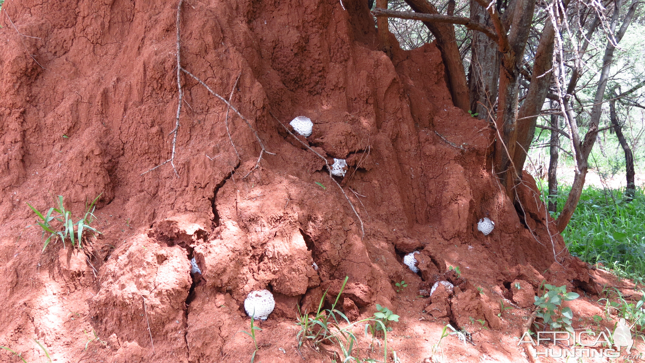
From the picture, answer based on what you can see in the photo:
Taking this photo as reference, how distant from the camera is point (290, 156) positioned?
314 cm

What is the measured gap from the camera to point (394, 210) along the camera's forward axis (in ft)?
11.2

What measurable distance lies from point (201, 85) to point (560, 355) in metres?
2.99

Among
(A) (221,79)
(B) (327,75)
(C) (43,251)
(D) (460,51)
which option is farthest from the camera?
(D) (460,51)

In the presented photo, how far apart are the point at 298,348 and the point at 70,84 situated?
2.58m

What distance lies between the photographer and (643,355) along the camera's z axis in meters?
2.63

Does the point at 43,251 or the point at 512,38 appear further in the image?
the point at 512,38

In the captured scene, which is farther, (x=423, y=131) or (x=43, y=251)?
(x=423, y=131)

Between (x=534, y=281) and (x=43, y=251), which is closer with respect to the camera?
(x=43, y=251)

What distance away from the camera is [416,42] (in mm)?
6961

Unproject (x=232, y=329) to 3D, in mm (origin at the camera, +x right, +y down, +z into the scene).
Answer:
(-501, 820, 2311)

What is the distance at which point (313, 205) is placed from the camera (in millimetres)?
2809

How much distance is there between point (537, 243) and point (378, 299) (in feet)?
6.76

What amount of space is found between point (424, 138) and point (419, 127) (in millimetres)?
161

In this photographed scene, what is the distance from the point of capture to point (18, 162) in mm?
2910

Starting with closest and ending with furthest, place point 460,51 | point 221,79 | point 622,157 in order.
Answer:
1. point 221,79
2. point 460,51
3. point 622,157

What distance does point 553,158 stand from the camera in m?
7.80

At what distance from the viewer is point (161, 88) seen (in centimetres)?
307

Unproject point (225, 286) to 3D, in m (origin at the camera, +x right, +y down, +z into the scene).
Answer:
(-0.57, 0.61, 2.44)

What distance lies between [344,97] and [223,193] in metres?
1.45

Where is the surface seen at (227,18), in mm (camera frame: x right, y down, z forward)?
(-744, -1275, 3268)

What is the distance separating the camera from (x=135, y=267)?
92.9 inches

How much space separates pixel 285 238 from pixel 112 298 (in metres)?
1.02
